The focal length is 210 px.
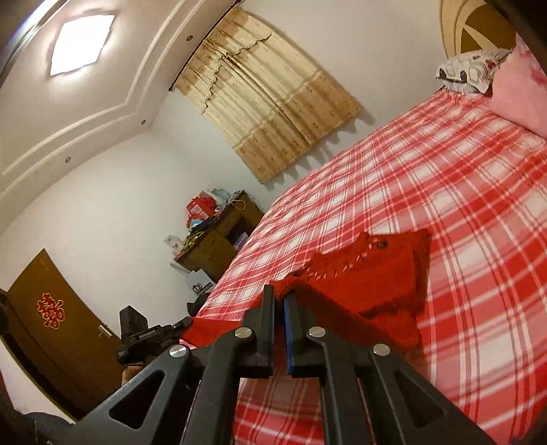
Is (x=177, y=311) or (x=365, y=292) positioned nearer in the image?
(x=365, y=292)

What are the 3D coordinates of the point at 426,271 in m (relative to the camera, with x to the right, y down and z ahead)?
(0.229, 0.054, 0.259)

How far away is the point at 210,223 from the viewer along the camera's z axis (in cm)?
211.0

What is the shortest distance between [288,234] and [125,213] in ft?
7.117

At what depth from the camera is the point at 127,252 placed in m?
1.868

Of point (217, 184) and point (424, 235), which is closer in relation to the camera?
point (424, 235)

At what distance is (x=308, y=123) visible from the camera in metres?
1.862

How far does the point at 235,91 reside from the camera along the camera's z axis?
1854 millimetres

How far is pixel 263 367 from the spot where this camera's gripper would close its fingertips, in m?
0.064

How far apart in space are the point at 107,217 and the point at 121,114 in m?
1.293

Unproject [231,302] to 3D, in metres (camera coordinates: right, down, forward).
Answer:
(-0.161, 0.240, 0.717)

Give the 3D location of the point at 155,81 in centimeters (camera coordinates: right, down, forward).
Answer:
(-148.8, -189.5, 174.8)

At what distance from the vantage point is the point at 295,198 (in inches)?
47.39

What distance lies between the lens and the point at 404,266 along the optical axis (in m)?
0.281

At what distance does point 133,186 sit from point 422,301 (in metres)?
2.857

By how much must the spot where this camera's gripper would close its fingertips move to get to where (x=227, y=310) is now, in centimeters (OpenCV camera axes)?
(-16.9, 22.4, 55.4)

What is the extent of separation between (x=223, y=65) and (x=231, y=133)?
0.841 m

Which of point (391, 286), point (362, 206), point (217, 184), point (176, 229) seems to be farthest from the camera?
point (217, 184)

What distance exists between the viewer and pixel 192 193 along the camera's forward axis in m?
2.702

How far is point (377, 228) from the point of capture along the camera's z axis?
0.433 m

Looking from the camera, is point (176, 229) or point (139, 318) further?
point (176, 229)

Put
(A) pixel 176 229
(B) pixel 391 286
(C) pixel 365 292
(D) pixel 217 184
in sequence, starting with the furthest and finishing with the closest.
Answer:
(D) pixel 217 184 → (A) pixel 176 229 → (C) pixel 365 292 → (B) pixel 391 286

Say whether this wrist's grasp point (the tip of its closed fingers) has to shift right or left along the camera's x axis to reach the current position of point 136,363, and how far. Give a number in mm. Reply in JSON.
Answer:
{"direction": "left", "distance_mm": 236}

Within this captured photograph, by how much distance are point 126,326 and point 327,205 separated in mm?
722

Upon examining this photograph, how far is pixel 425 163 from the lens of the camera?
0.447 metres

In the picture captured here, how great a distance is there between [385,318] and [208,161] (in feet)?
9.260

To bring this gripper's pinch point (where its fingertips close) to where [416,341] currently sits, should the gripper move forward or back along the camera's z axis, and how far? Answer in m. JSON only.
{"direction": "forward", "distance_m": 0.062}
